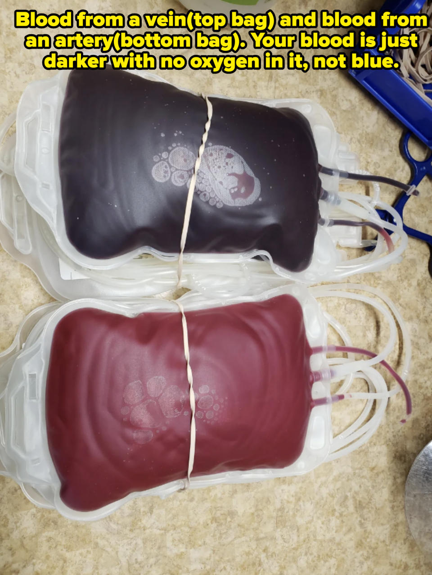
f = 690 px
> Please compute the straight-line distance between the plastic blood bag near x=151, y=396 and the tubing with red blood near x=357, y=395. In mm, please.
135 mm
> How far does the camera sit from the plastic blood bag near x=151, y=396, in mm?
357 mm
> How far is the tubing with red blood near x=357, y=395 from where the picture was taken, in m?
0.419 m
